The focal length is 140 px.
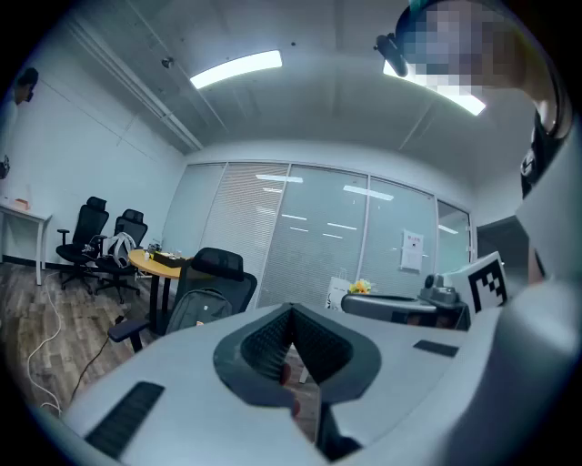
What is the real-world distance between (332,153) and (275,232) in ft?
4.64

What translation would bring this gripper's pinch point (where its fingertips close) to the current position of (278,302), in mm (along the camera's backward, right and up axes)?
(-1445, -152, -776)

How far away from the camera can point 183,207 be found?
211.4cm

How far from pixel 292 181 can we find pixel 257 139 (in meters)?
1.13

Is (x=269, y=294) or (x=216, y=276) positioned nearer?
(x=216, y=276)

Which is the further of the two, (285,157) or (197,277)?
(285,157)

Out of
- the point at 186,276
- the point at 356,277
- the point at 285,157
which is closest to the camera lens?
the point at 186,276

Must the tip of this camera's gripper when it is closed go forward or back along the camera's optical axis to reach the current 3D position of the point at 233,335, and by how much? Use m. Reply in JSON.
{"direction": "back", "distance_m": 0.051}

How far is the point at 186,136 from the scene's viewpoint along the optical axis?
192.5 centimetres

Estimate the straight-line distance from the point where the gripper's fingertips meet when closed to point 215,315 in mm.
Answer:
802

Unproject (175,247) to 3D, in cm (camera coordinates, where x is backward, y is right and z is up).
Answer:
(-199.2, -200.5, -23.0)

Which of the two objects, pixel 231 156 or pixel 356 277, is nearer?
pixel 356 277

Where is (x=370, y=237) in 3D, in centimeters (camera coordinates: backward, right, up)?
(-152.7, 96.7, -3.8)

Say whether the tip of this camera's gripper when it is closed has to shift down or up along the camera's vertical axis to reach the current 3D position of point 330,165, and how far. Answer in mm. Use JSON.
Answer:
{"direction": "up", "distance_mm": 1015}

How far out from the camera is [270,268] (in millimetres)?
1652

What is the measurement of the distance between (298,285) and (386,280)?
1056mm

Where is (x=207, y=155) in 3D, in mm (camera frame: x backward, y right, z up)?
(-2257, -1635, 1559)

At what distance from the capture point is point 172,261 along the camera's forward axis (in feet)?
3.39

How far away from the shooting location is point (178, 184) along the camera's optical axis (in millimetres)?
2272

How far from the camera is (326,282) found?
151.2 centimetres

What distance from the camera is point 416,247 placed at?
1396 mm

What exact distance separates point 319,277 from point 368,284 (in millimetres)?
864

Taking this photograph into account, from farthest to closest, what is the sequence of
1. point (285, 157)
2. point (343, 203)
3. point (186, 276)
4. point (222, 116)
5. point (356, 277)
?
point (222, 116) → point (285, 157) → point (343, 203) → point (356, 277) → point (186, 276)

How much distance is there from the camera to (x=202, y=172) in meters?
2.19

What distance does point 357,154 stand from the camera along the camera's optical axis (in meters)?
1.73

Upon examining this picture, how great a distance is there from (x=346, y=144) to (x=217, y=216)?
7.347ft

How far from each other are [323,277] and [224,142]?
2928 mm
